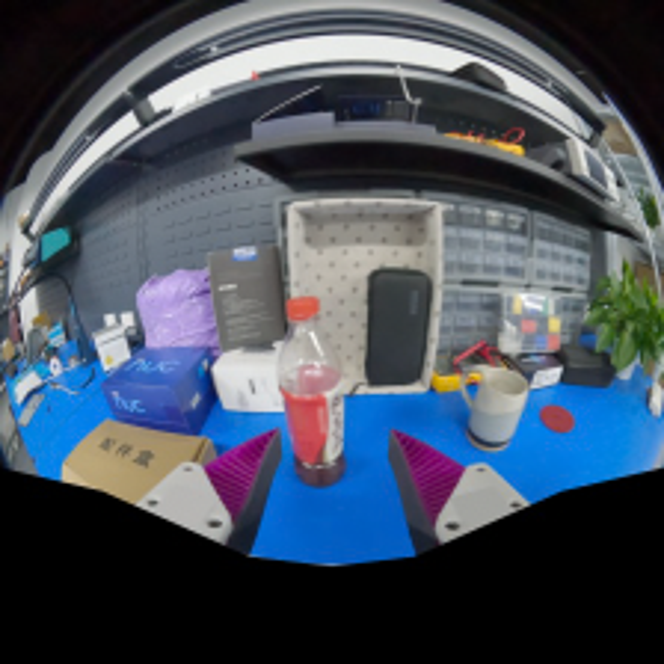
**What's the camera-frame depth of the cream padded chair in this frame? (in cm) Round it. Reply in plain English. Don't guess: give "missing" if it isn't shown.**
missing

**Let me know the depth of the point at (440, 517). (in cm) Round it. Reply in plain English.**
From the viewpoint of this photo, the point at (440, 517) is 6 centimetres away.

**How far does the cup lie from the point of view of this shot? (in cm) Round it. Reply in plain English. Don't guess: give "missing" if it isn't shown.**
The camera depth at the cup is 28 centimetres.

